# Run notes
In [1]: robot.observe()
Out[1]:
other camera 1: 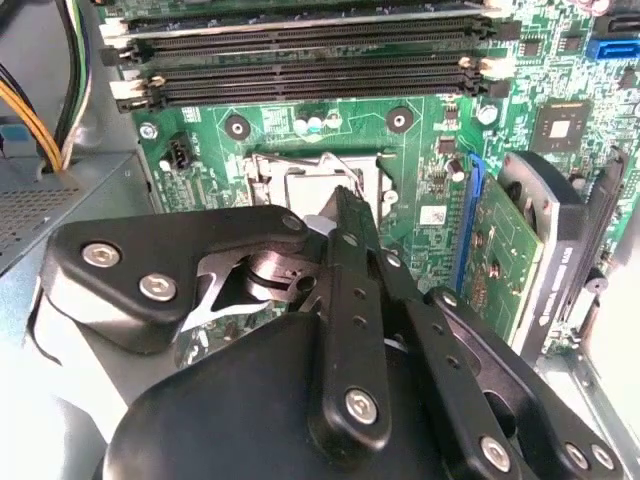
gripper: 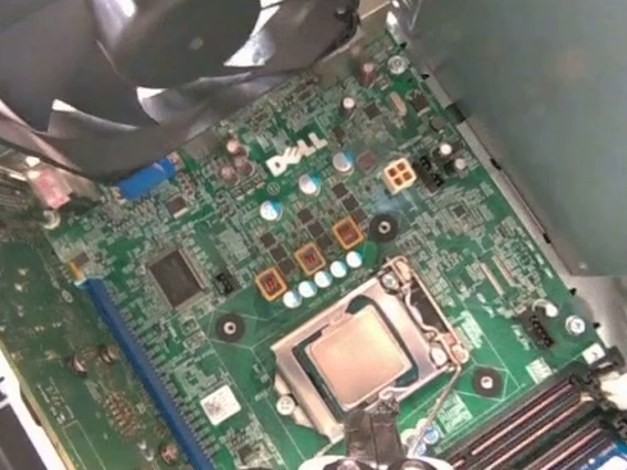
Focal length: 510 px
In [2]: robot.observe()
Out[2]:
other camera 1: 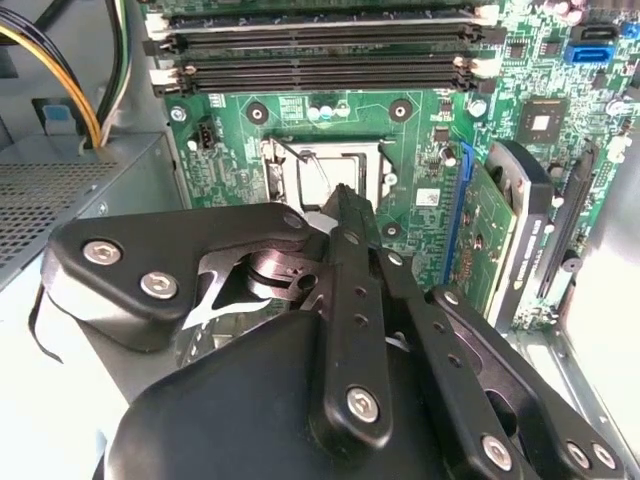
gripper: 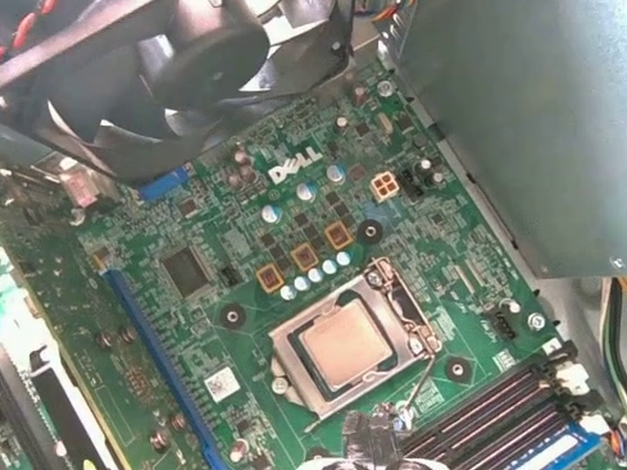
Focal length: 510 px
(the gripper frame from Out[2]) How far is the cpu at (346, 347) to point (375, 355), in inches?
0.5 inches.
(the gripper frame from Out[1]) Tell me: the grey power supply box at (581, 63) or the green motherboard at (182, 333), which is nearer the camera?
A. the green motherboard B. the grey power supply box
B. the grey power supply box
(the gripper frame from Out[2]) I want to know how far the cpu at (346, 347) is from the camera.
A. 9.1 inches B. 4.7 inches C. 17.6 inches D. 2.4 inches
A. 9.1 inches
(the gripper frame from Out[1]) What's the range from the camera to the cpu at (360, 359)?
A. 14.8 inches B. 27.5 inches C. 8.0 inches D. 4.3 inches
C. 8.0 inches
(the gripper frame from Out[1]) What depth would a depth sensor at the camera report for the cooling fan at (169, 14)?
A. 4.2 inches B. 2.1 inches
A. 4.2 inches
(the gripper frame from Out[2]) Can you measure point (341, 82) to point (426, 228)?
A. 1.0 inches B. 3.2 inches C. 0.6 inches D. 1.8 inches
B. 3.2 inches
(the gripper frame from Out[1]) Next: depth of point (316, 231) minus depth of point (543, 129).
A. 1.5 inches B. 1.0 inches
A. 1.5 inches
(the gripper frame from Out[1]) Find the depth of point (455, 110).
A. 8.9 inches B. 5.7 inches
A. 8.9 inches
